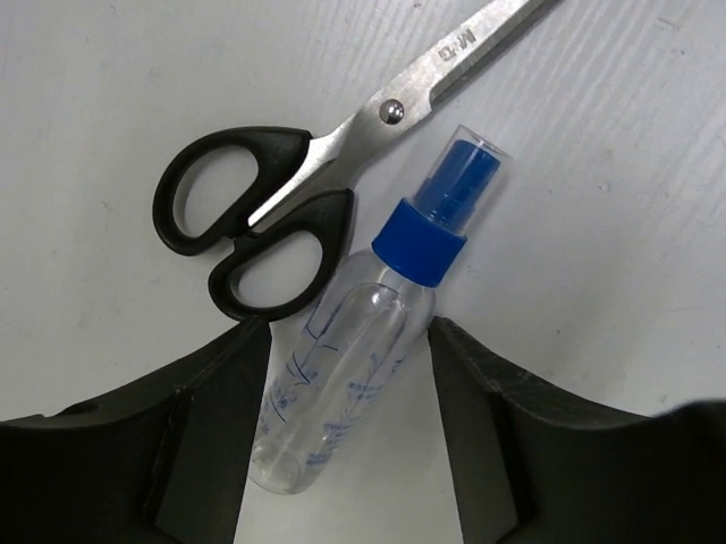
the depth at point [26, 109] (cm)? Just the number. 15.6
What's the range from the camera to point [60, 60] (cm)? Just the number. 14.8
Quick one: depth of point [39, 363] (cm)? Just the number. 19.4
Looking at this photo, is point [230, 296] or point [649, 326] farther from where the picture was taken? point [230, 296]
